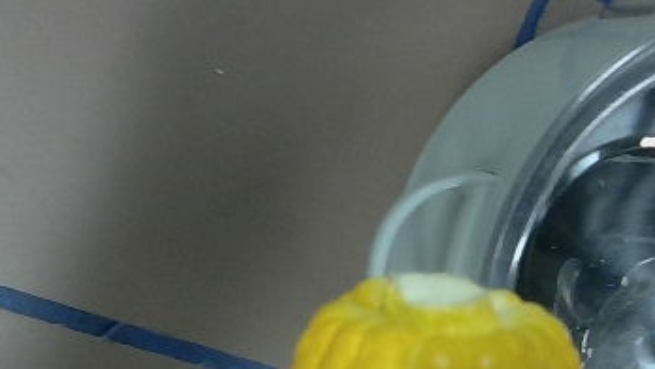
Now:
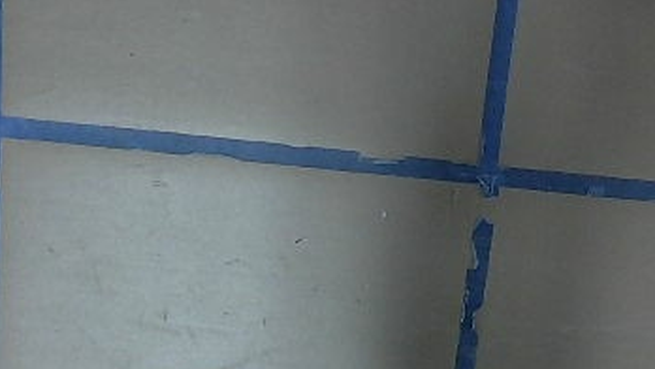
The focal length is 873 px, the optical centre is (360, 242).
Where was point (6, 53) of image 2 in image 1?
out of view
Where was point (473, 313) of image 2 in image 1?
out of view
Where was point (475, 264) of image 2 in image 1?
out of view
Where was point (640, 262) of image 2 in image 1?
out of view
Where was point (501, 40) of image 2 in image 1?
out of view
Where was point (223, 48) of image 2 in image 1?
out of view
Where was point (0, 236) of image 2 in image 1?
out of view
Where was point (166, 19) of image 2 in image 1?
out of view
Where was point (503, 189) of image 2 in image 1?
out of view
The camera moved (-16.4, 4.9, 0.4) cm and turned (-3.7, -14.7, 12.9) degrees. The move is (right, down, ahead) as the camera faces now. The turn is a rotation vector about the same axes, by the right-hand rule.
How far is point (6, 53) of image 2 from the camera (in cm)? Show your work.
In image 1: out of view, so can't triangulate
Depth ≈ 41.2 cm
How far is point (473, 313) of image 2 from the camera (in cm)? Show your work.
In image 1: out of view, so can't triangulate
Depth ≈ 43.7 cm
